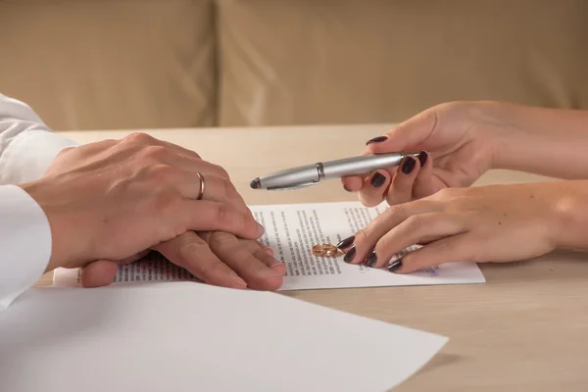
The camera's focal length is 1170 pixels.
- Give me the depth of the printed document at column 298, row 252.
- It's 795 mm away.
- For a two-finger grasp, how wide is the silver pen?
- I'd estimate 13 mm.
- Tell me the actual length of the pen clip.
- Looks like 38 mm.
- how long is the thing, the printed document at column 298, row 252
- around 280 mm
